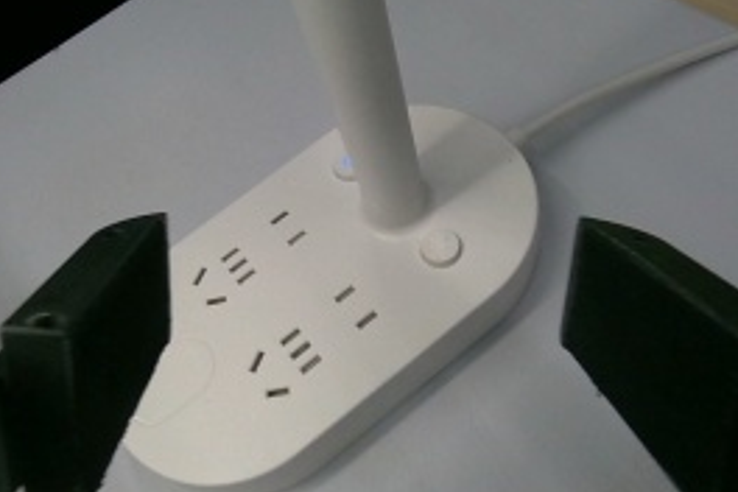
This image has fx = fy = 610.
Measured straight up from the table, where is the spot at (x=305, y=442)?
3.0 cm
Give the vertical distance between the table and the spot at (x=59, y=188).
0.0 cm
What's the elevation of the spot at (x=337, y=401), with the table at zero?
3.0 cm
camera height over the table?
22.5 cm
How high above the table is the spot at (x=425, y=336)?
3.0 cm
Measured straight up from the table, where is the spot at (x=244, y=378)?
3.0 cm
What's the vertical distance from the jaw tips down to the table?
12.9 cm
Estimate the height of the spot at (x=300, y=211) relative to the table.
3.0 cm
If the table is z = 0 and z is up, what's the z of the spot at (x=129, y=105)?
0.0 cm
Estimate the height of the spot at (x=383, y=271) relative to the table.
3.0 cm
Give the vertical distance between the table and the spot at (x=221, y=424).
3.0 cm
